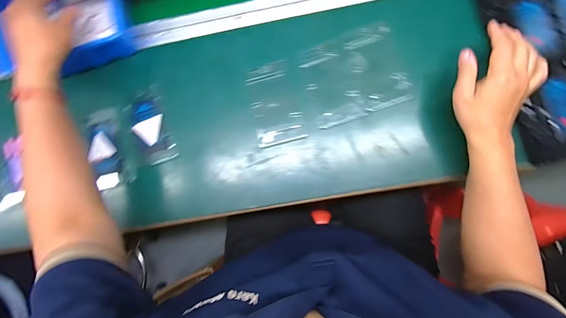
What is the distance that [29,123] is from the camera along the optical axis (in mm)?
363

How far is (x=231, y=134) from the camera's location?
0.476m

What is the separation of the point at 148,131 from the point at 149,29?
18.0 centimetres

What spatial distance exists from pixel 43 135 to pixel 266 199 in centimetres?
29.9

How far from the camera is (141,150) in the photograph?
480 mm

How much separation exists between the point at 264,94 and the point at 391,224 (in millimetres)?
350

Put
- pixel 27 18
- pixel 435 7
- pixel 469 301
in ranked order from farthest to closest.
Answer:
pixel 435 7 > pixel 27 18 > pixel 469 301

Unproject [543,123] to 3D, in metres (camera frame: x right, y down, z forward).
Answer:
(0.363, -0.049, 0.412)

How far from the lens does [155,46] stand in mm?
512

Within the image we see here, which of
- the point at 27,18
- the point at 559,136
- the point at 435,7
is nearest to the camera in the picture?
the point at 27,18

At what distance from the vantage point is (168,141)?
19.24 inches

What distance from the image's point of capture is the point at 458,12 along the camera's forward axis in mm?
447

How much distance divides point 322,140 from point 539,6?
1.193ft

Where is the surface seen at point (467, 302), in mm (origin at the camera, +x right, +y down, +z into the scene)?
(156, 122, 250)

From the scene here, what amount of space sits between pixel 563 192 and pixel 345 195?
109.2 centimetres

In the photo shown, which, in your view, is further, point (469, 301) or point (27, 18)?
point (27, 18)

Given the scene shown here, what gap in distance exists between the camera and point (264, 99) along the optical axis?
0.473 meters

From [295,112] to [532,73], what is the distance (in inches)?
12.08

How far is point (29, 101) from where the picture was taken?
0.352m

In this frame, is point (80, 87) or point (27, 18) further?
point (80, 87)

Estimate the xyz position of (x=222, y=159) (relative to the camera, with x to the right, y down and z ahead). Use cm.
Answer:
(-9.8, 0.1, 47.4)

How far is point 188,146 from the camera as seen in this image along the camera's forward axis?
48.2cm

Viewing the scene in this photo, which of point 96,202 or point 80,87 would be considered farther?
point 80,87
